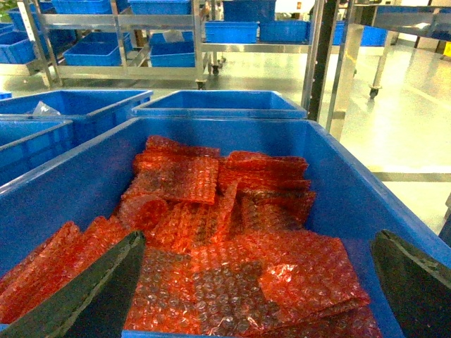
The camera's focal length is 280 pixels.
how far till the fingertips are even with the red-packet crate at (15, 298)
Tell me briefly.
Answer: 6.0 cm more.
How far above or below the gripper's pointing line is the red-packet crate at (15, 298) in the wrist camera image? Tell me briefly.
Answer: Estimate: 11.9 cm down.
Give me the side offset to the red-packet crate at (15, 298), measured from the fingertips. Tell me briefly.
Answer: Just about 17.4 cm left.
